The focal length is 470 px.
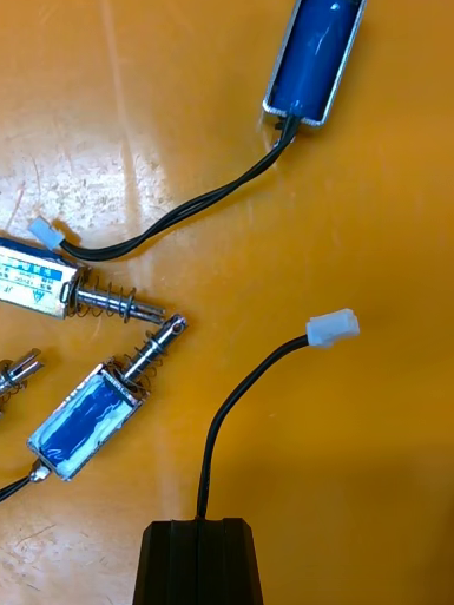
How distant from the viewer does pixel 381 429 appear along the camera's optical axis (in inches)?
5.23

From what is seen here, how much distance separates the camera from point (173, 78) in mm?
120

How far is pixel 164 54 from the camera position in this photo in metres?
0.12

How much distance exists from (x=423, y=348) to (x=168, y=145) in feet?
0.29

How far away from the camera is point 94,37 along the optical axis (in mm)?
118

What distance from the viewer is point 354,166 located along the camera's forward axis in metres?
0.12

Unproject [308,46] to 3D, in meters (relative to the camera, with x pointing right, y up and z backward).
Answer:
(0.018, 0.058, -0.107)

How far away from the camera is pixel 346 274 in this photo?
127 millimetres

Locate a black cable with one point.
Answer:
(237, 390)

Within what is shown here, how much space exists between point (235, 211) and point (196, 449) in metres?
0.07

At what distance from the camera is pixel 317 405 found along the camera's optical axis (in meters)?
0.13

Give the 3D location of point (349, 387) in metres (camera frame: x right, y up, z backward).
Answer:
(0.034, -0.024, -0.131)

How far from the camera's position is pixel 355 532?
0.450 feet

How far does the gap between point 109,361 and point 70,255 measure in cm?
3.1

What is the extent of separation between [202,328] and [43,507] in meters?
0.07
